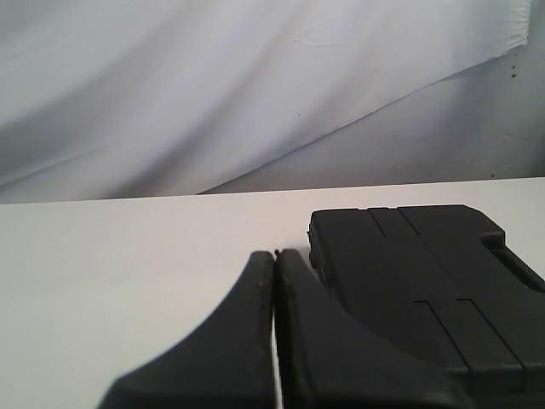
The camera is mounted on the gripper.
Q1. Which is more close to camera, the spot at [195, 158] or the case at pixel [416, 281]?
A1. the case at pixel [416, 281]

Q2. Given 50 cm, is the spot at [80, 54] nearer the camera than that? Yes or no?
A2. no

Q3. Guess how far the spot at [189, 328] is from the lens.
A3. 41.7 cm

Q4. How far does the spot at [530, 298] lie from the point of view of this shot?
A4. 35.1 cm

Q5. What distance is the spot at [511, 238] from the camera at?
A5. 57.2 cm

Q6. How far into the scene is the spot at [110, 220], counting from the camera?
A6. 63.7 cm

